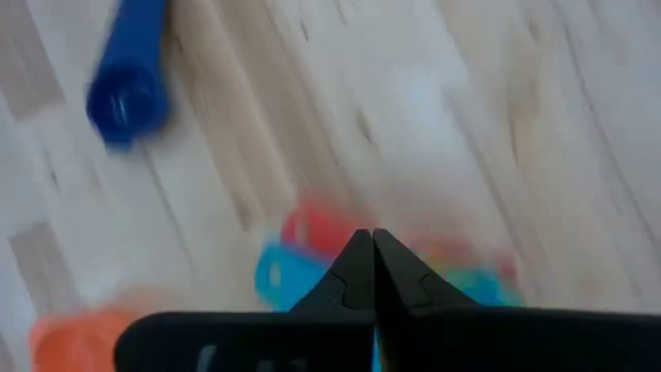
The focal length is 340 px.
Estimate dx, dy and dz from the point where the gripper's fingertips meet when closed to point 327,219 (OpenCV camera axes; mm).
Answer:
(-17, 2, 109)

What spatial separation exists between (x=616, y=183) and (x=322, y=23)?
204 millimetres

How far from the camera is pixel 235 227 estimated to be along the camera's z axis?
22.7cm

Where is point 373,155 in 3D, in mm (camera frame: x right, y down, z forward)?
(23, -21, 214)

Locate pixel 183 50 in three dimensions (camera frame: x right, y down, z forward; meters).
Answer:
(-0.109, -0.097, 0.234)

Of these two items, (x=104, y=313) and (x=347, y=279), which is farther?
(x=104, y=313)

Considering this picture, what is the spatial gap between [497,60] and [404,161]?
0.274ft

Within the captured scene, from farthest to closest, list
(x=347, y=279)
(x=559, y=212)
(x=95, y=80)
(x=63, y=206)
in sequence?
1. (x=63, y=206)
2. (x=95, y=80)
3. (x=559, y=212)
4. (x=347, y=279)

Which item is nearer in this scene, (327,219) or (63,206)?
(327,219)

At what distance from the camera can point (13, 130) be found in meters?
0.253

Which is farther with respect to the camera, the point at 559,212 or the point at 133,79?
the point at 133,79

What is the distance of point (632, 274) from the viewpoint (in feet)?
0.629

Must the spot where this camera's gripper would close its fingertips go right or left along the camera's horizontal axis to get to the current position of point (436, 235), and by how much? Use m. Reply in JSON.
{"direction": "right", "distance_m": 0.051}

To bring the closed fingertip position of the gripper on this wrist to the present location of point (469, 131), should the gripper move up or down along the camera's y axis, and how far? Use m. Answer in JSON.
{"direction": "up", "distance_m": 0.053}

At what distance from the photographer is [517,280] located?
0.201 meters

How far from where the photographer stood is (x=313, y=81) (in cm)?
22.1

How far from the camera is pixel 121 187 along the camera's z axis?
0.787ft

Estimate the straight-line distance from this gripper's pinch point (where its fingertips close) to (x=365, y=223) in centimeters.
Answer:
10.6

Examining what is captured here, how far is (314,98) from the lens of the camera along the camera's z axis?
22.0 cm

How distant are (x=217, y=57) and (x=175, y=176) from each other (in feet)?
0.287

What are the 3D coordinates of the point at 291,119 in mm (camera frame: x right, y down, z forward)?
(-30, -45, 222)

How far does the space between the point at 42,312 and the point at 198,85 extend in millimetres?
208

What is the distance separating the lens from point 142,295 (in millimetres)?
237

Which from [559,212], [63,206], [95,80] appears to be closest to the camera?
[559,212]

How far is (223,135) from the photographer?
0.751ft

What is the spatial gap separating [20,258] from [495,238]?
34.1 cm

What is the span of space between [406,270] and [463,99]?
162 mm
